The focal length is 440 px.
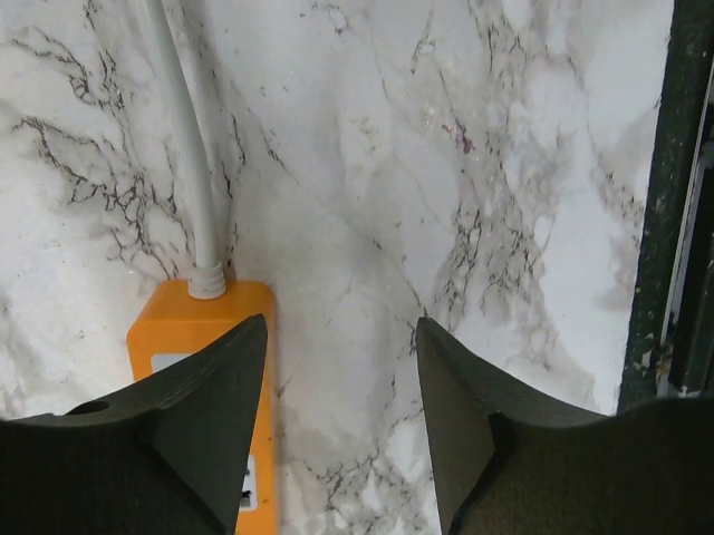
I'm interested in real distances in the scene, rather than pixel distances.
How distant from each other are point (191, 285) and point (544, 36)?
0.512 ft

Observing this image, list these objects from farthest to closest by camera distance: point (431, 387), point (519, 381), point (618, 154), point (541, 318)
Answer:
point (541, 318) > point (618, 154) > point (431, 387) > point (519, 381)

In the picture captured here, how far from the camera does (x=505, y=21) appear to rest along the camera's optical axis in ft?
0.480

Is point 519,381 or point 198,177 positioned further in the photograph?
point 198,177

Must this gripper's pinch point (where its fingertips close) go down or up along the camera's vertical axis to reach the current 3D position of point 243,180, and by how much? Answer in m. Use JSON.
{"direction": "up", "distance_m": 0.053}

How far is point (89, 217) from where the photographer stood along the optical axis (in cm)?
16.3

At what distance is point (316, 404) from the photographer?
0.209 metres

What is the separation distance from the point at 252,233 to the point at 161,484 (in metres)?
0.112

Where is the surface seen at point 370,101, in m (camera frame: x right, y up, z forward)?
(0.004, 0.060, 0.154)

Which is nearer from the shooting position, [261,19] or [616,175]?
[261,19]

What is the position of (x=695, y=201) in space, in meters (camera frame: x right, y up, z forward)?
(0.144, 0.031, 0.185)

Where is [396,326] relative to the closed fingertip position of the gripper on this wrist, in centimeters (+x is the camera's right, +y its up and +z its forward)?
(2.3, -0.5, 4.4)

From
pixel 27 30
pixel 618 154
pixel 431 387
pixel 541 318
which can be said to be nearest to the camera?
pixel 431 387

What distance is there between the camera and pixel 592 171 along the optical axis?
171 millimetres

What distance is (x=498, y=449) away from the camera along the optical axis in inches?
2.43

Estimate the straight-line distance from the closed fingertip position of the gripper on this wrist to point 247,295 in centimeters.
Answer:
4.4

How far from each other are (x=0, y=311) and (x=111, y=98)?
0.334 ft

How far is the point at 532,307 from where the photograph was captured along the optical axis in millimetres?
195

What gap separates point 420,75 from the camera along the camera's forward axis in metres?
0.151

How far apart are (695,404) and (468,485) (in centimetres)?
5.3

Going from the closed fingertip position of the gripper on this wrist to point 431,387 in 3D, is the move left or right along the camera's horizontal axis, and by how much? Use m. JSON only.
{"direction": "right", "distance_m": 0.026}

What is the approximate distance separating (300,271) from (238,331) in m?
0.056

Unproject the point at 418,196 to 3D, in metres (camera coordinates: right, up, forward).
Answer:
(0.023, 0.029, 0.170)

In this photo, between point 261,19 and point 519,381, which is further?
point 261,19

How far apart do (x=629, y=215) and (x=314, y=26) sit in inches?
5.69

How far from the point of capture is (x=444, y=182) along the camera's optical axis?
0.168 metres

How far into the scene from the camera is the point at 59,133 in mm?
150
